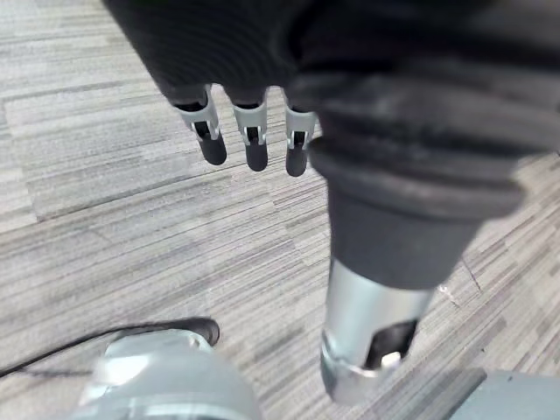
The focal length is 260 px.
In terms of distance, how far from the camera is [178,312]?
19.40 inches

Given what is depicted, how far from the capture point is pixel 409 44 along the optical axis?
0.133 feet

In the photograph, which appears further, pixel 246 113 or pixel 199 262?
pixel 199 262

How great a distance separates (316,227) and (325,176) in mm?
575

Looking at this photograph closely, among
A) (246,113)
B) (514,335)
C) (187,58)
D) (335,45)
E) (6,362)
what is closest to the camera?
(335,45)

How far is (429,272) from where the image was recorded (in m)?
0.061

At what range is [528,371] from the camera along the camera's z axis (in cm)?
71.8

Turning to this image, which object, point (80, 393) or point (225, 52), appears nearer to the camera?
point (225, 52)

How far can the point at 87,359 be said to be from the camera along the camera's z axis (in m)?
0.433

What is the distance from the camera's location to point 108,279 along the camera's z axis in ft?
1.555

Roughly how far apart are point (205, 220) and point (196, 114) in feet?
1.459

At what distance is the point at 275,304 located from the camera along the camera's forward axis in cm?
55.2

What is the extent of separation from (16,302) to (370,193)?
0.602 m

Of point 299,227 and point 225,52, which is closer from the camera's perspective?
point 225,52

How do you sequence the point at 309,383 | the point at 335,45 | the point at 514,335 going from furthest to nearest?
the point at 514,335, the point at 309,383, the point at 335,45

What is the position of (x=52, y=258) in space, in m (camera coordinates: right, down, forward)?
(-0.401, 0.069, 0.457)

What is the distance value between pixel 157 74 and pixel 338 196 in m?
0.068

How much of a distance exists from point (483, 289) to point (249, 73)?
3.020ft

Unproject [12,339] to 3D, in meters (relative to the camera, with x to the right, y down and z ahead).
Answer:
(-0.427, 0.191, 0.410)

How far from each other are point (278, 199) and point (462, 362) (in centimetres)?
61.1

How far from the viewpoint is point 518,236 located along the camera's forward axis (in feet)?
2.840

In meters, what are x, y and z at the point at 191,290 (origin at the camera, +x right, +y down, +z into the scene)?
(-0.180, 0.138, 0.510)

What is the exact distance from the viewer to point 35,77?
0.528 m
